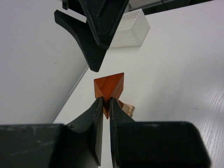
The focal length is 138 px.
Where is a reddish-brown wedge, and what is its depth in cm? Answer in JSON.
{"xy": [109, 85], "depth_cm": 15.4}
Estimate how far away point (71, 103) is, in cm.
67.8
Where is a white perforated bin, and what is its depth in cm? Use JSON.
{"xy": [127, 33], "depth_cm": 57.4}
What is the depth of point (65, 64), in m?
0.755
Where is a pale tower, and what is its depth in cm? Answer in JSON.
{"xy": [128, 109], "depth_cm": 44.3}
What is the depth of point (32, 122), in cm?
68.1
